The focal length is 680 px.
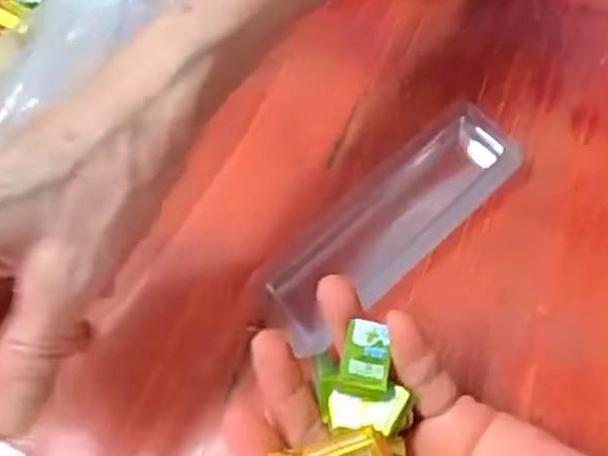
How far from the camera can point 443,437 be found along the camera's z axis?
25.3 cm

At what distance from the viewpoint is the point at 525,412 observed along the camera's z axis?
0.281 meters

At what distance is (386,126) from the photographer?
1.135 ft

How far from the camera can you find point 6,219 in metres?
0.206

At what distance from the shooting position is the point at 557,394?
281mm

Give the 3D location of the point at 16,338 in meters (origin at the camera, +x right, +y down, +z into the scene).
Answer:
(-0.082, 0.030, 0.230)

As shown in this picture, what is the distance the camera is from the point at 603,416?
27.6 centimetres

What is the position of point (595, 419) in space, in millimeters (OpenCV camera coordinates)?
(119, 77, 276)

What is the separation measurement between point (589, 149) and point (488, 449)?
0.528ft

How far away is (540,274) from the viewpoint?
300 mm

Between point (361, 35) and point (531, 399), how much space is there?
8.01 inches

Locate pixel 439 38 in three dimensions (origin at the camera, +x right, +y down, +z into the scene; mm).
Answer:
(77, -106, 366)

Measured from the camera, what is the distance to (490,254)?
309 mm

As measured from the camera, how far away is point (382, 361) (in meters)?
0.242

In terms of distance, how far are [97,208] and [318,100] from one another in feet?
0.556
